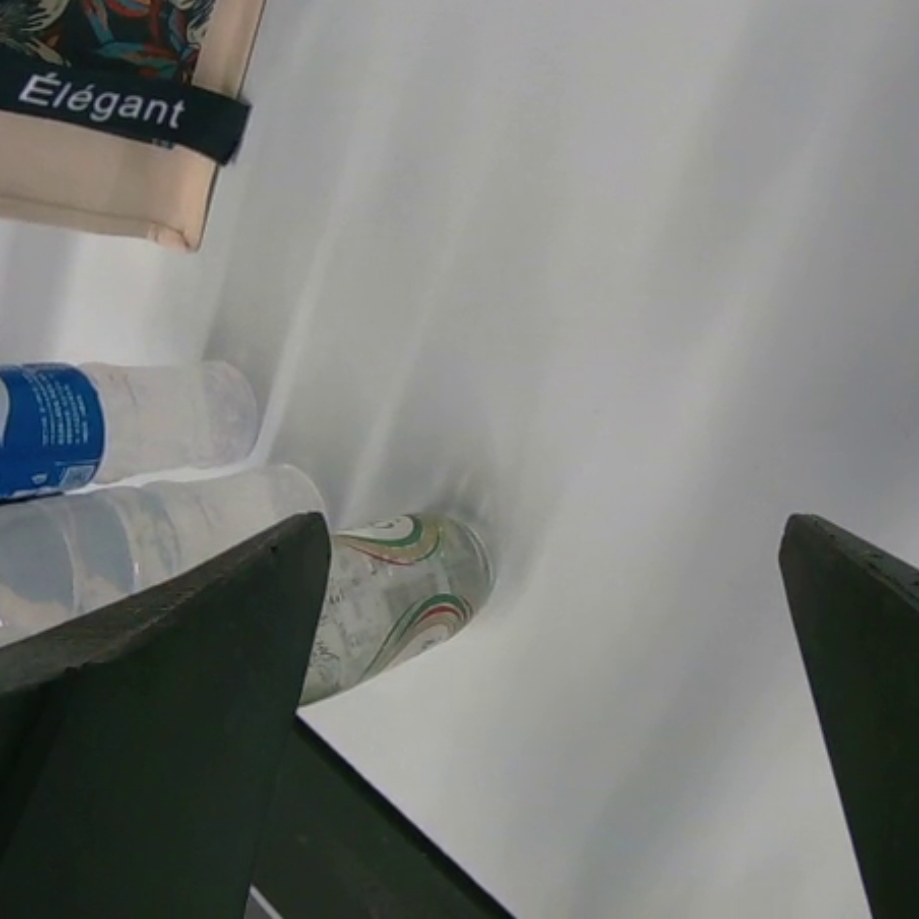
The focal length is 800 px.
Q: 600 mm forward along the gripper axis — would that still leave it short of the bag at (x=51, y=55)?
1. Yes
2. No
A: 2
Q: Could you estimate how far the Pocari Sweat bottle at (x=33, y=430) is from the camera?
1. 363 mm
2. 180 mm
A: 1
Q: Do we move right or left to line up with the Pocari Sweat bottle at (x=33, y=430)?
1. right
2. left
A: 2
